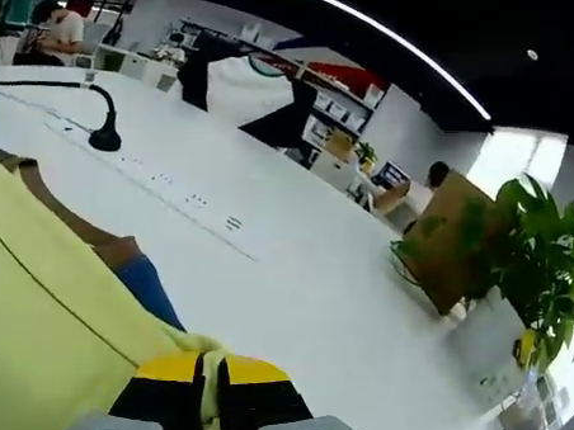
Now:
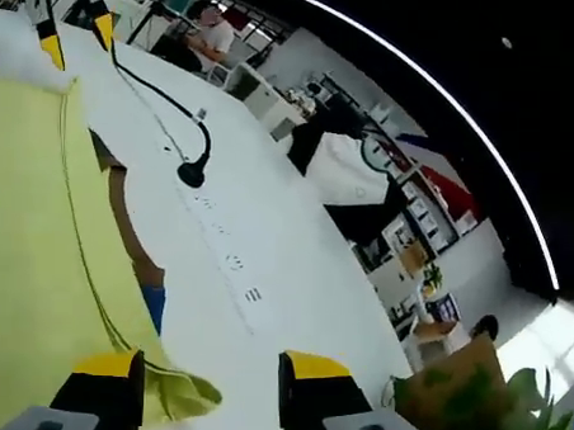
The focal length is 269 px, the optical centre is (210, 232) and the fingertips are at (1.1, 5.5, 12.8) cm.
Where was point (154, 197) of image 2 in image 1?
[78, 174]
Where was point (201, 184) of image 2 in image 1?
[119, 146]
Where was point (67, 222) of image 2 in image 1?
out of view
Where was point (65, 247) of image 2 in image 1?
[7, 272]
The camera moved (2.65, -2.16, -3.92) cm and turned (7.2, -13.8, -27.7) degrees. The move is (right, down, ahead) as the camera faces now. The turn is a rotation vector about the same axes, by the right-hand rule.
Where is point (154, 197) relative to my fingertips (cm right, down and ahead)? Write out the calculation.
In image 1: (78, 174)
Lens distortion: too large to triangulate
Estimated depth ≈ 27.5 cm
Right of the camera ≈ -5.9 cm
Down from the camera ≈ -3.7 cm
Offset = (right, down, depth) − fingertips = (-5.9, -3.7, 27.5) − (1.1, 5.5, 12.8) = (-7.0, -9.2, 14.7) cm
If I closed now, would that point be between the fingertips? no
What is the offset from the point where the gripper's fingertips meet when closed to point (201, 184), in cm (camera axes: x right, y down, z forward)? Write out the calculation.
In image 1: (119, 146)
Lens distortion: too large to triangulate
Estimated depth ≈ 33.9 cm
Right of the camera = (x − centre x) × depth ÷ focal length = (201 − 210) × 33.9 ÷ 269 = -1.1 cm
Down from the camera = (y − centre y) × depth ÷ focal length = (184 − 232) × 33.9 ÷ 269 = -6.0 cm
Offset = (right, down, depth) − fingertips = (-1.1, -6.0, 33.9) − (1.1, 5.5, 12.8) = (-2.2, -11.5, 21.1) cm
If I closed now, would that point be between the fingertips? no
